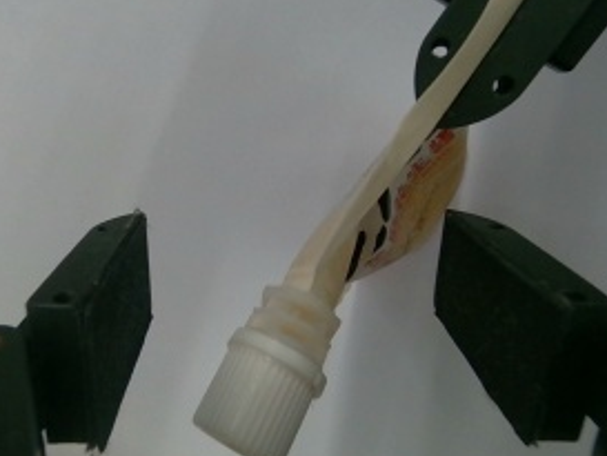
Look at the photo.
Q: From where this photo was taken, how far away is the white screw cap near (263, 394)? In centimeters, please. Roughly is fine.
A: Its depth is about 8 cm.
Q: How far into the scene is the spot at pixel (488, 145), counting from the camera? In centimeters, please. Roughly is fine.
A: The spot at pixel (488, 145) sits about 25 cm away.
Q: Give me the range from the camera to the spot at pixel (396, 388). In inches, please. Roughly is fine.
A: Maybe 9 in.
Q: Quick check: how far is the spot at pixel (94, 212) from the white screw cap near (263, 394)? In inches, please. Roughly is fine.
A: Around 8 in.
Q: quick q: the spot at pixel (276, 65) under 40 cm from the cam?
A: Yes.
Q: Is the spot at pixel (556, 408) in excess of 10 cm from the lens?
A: No.
